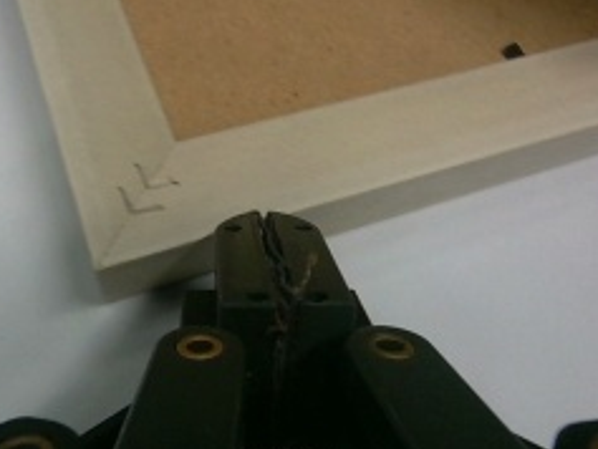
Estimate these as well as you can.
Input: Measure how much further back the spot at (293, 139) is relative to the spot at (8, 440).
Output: Approx. 3.0 inches
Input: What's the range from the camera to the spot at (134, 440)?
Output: Approx. 2.2 inches
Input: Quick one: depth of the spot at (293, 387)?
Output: Approx. 3.2 inches
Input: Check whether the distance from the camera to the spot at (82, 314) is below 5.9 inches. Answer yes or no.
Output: Yes
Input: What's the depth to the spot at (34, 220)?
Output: Approx. 4.9 inches
